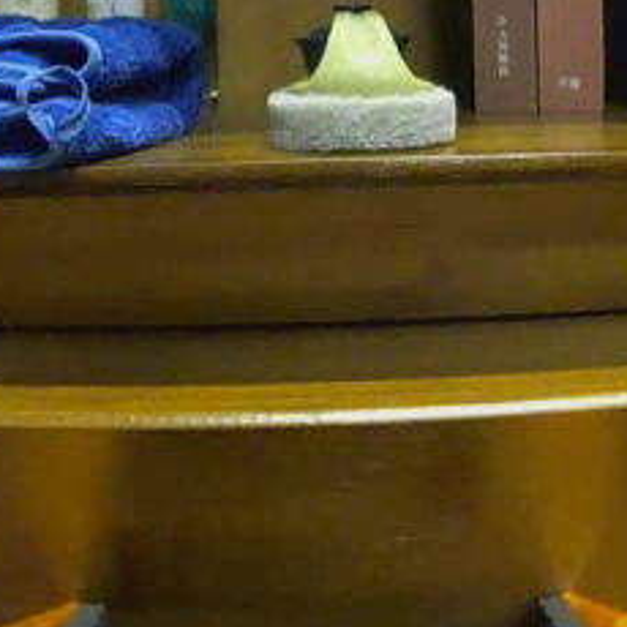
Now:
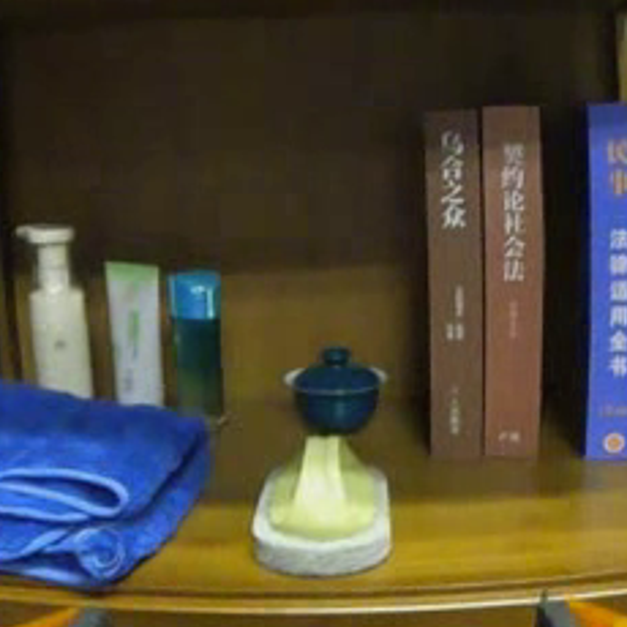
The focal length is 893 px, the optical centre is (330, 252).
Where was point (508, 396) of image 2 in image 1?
[564, 32]
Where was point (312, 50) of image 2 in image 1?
out of view
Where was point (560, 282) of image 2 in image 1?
out of view
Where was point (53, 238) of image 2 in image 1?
out of view
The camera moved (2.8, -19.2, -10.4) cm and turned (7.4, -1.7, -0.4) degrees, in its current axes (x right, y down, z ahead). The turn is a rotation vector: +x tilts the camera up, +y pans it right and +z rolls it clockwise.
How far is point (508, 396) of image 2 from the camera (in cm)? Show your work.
Match in image 1: (564, 32)
Lens distortion: too large to triangulate
Estimated depth ≈ 60.2 cm
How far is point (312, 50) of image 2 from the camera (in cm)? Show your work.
Match in image 1: out of view, so can't triangulate
Estimated depth ≈ 74.2 cm
